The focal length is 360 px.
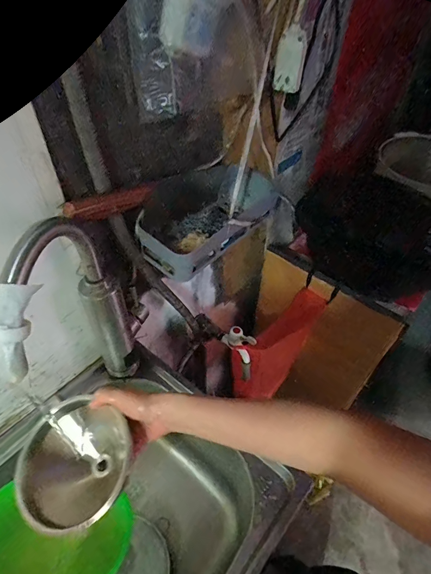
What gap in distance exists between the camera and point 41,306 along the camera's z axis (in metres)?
0.47

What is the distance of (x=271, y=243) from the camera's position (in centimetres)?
90.4

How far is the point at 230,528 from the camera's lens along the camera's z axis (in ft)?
1.97

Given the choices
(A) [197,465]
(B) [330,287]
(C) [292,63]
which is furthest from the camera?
(B) [330,287]

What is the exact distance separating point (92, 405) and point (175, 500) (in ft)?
1.03

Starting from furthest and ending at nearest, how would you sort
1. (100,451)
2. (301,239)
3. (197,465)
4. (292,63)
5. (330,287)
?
(301,239) > (330,287) > (197,465) > (292,63) > (100,451)

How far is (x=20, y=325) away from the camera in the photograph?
30.8 centimetres

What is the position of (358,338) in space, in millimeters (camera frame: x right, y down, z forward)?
(319, 115, 810)

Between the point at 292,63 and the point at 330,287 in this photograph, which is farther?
the point at 330,287

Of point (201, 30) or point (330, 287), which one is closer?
point (201, 30)

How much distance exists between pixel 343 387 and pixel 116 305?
61.3 cm

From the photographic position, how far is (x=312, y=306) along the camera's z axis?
2.781 ft

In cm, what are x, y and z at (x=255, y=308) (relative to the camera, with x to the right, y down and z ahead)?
(10.3, 5.6, 93.8)

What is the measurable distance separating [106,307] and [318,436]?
0.32m

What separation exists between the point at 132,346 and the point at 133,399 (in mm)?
153

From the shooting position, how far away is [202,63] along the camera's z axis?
47.6 cm

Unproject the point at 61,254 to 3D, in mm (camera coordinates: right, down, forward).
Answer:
(-196, -41, 463)

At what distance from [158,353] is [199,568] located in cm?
37.9

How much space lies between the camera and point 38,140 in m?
0.38

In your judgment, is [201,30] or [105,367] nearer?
[201,30]

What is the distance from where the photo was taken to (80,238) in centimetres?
40.9

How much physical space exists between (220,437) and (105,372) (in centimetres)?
26.8

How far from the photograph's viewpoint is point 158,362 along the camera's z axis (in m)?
0.63
